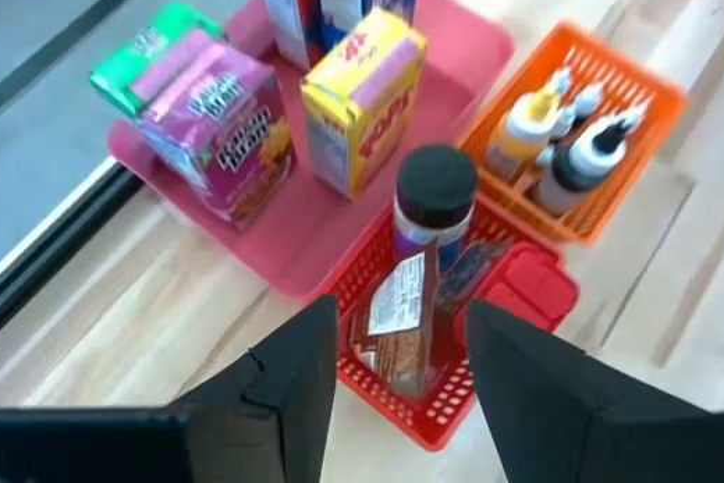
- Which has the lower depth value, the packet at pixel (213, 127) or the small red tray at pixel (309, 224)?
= packet
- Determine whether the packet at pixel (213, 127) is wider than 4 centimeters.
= Yes
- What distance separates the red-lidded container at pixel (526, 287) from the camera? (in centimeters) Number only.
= 24.3
